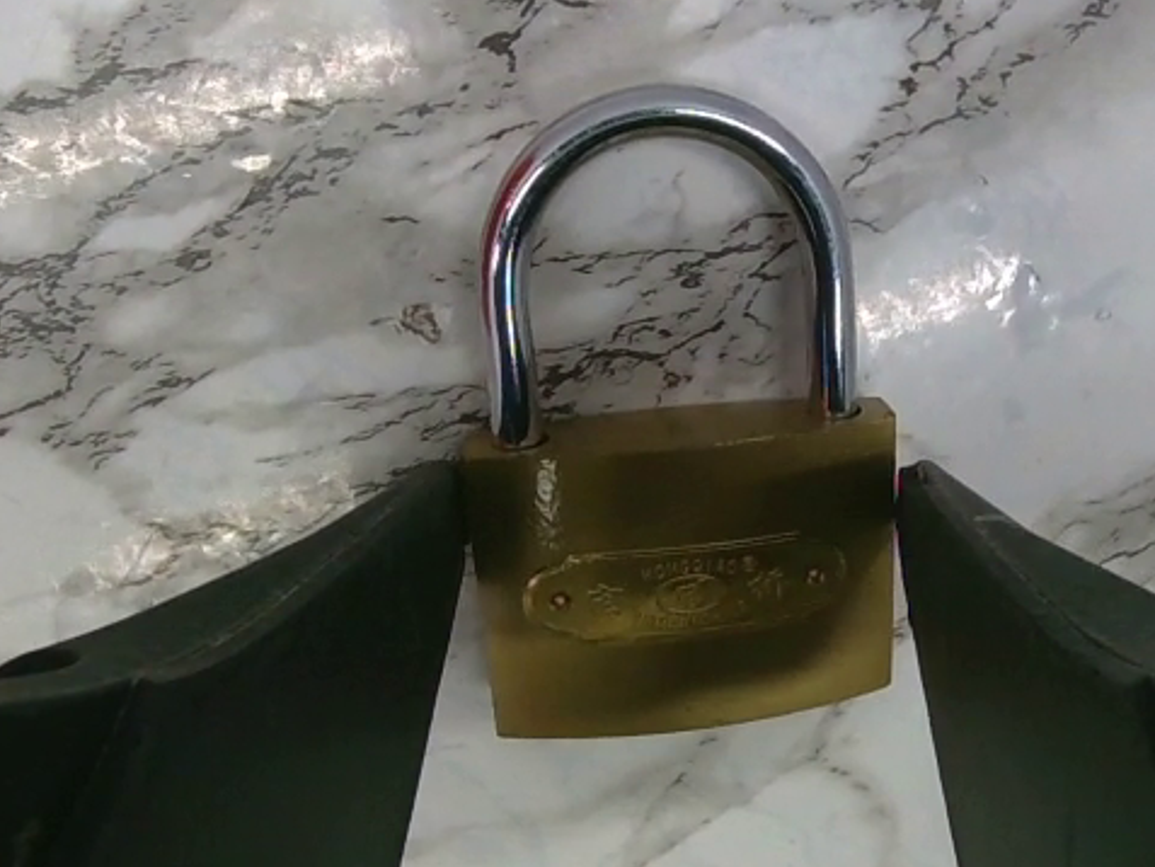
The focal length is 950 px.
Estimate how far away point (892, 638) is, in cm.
15.8
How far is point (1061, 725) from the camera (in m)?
0.079
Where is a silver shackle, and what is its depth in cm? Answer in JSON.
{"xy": [635, 112], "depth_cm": 13.8}
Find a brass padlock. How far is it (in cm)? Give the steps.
Location: (684, 565)
Endpoints: (679, 88), (679, 730)
Span in the image = 730 − 88 = 642 px
Actual span ≈ 10.1 cm
Distance = focal length × actual span ÷ span in the image = 950 × 10.1 ÷ 642 = 14.9 cm
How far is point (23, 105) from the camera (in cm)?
12.8
